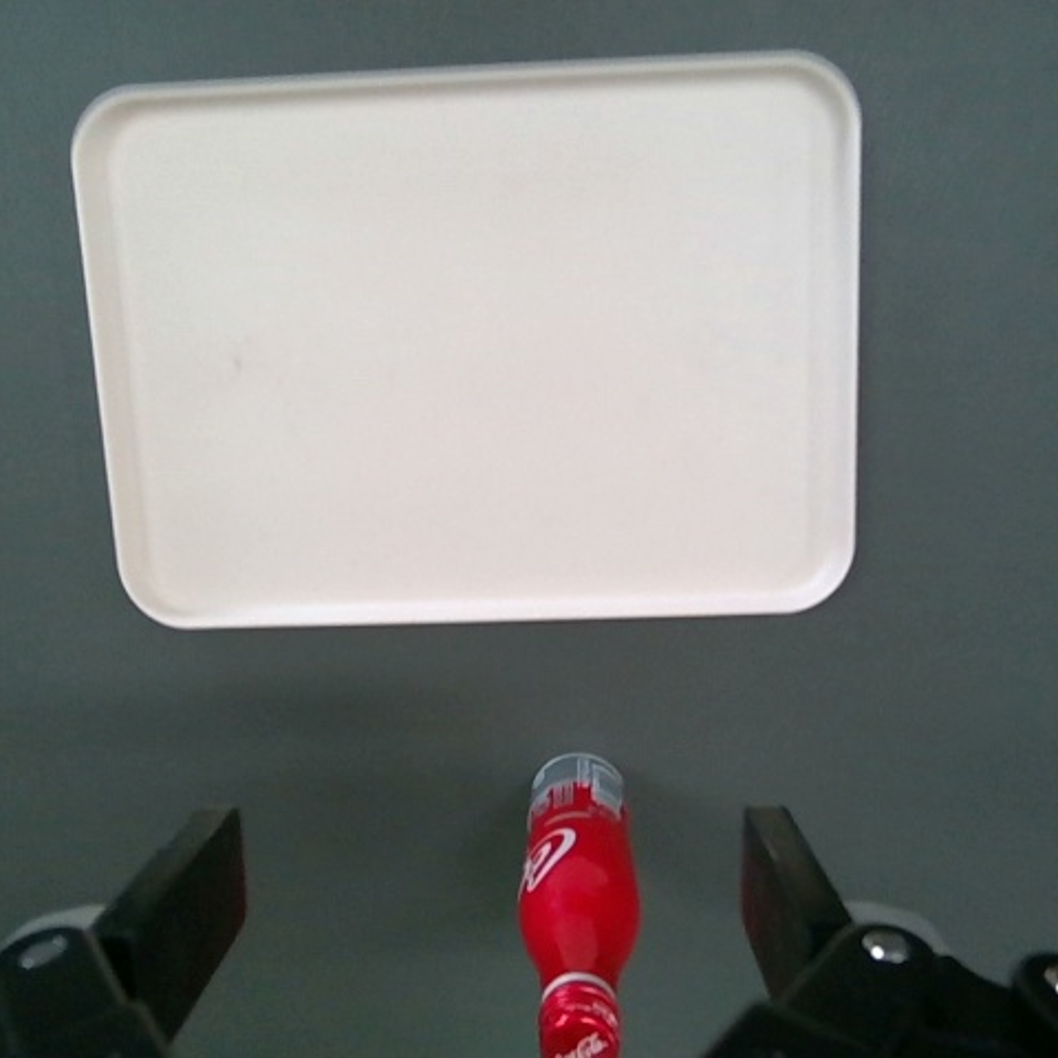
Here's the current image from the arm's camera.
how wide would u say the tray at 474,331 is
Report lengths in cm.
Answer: About 27.3 centimetres.
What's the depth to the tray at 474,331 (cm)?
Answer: About 42.7 centimetres.
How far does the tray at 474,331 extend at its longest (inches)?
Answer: About 15.2 inches.
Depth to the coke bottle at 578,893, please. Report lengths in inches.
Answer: About 13.5 inches.
